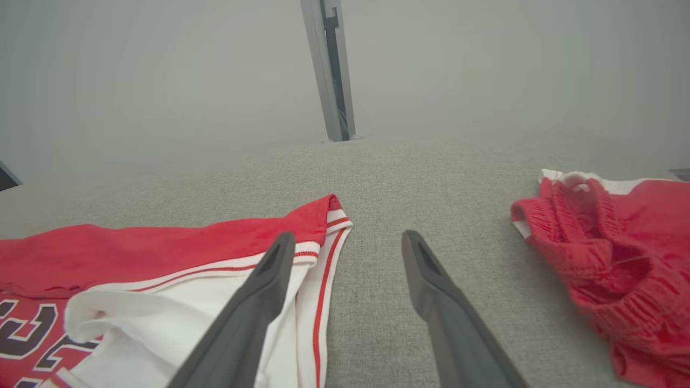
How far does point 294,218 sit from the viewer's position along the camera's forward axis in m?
0.206

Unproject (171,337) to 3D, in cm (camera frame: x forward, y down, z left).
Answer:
(14.2, 6.7, 9.5)

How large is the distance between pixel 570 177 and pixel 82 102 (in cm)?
95.5

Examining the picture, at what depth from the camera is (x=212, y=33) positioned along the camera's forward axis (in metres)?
0.536

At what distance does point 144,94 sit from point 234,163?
18.72 inches

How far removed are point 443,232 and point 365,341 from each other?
103 millimetres

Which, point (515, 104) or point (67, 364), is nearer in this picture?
point (67, 364)

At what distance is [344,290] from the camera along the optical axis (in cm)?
17.6

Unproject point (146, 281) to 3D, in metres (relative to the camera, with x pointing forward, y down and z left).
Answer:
(0.182, 0.047, 0.138)

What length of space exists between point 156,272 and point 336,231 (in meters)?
0.135

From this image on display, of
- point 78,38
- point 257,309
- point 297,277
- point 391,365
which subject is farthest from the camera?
point 78,38

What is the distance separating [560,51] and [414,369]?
0.689 metres

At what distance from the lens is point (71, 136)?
2.251 feet

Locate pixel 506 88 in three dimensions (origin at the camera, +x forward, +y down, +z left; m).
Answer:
(0.571, -0.275, -0.354)

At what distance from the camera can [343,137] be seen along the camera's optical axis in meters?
0.674

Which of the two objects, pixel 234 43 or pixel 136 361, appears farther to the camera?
pixel 234 43

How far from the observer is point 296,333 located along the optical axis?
0.151m

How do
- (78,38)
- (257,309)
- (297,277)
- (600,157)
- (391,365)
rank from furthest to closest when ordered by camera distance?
(78,38) > (600,157) > (297,277) > (391,365) > (257,309)

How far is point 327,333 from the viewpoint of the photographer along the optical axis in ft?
0.513

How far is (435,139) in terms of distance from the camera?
331 mm

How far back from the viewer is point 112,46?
554 mm

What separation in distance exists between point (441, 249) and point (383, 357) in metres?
0.088

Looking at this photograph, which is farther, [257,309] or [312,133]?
[312,133]
